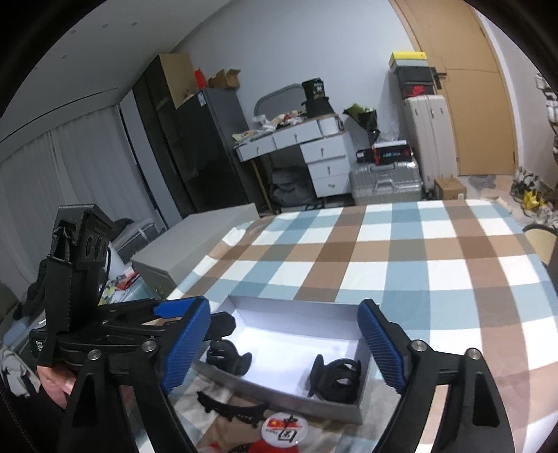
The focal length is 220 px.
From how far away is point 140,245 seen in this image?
4.735ft

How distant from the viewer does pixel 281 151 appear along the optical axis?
6.764ft

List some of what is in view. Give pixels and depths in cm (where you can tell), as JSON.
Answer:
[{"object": "black comb-style clip", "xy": [231, 409], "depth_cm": 16.5}, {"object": "white round badge", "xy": [284, 430]}]

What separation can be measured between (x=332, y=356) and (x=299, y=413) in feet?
0.24

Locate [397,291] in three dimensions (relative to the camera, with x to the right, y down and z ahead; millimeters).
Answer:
(146, 64, 249)

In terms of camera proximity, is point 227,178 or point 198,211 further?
point 198,211

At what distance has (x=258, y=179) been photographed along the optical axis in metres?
2.06

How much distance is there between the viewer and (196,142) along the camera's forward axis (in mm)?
1897

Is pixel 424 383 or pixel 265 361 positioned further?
pixel 265 361

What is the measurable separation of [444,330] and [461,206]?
32.6cm

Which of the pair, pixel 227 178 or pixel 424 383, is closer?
pixel 424 383

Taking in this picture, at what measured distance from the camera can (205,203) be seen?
7.807 feet

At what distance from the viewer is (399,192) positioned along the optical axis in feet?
3.85

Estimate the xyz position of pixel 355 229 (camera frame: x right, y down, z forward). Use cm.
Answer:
(14.4, -2.7, 42.4)

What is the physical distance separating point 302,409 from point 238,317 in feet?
0.50

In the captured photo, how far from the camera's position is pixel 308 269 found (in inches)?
14.27

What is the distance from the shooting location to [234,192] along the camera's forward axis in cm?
205.1

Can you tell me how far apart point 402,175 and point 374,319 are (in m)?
1.31
